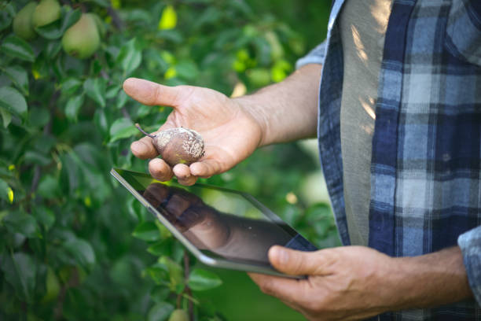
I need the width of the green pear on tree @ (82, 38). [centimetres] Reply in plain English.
The green pear on tree @ (82, 38): about 4.9 centimeters.
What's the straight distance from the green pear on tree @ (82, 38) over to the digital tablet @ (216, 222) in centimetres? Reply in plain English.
It's about 32.7 centimeters.
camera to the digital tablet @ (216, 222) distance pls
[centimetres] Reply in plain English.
Roughly 74.2 centimeters.
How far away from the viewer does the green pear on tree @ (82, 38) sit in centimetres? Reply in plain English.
Around 86.3 centimeters.
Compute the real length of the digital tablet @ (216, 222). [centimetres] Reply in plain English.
Maybe 25.4 centimeters.
